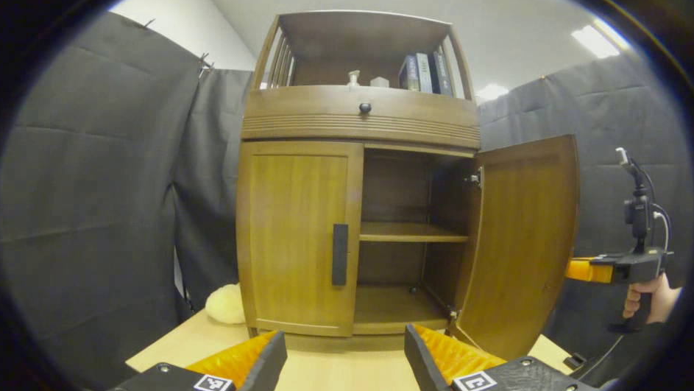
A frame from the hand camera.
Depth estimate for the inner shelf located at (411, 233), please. 54.3 cm
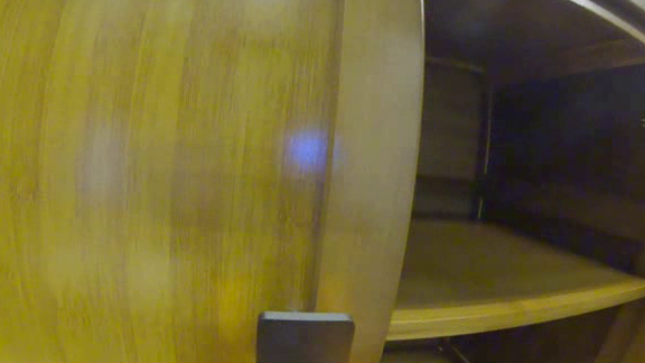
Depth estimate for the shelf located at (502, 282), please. 21.3 cm
